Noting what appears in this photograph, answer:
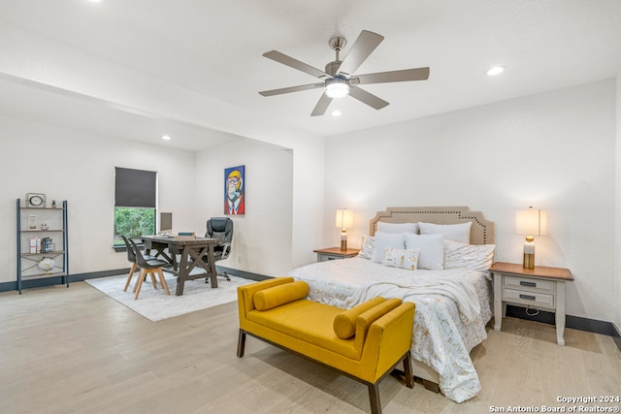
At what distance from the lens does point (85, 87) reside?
2.71m

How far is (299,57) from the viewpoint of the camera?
276 cm

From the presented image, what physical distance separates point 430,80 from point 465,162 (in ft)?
4.42

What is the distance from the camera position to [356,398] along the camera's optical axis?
204cm

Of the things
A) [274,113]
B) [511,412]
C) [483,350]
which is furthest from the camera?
[274,113]

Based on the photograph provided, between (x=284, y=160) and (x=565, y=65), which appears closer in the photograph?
(x=565, y=65)

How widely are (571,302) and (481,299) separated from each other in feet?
3.73

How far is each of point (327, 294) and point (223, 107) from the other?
8.74 ft

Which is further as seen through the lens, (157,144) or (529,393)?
(157,144)

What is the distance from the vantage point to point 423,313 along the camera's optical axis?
2.13 m

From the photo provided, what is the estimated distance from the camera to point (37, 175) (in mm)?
4969

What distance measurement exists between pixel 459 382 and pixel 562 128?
304 cm

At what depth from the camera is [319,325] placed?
2207mm

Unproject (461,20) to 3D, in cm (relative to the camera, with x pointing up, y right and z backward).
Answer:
(137, 111, -220)

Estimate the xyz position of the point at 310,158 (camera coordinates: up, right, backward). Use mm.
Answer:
(836, -8, -5172)

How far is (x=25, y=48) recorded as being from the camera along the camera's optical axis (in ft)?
7.83

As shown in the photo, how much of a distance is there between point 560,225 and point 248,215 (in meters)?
4.68

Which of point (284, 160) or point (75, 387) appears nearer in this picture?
point (75, 387)

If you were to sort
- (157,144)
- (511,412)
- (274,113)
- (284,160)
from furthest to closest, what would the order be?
(157,144)
(284,160)
(274,113)
(511,412)

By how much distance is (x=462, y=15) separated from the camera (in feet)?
7.02

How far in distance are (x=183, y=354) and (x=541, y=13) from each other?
386cm

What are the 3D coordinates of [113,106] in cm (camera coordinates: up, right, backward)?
(99, -195, -296)

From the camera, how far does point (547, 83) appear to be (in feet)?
10.5
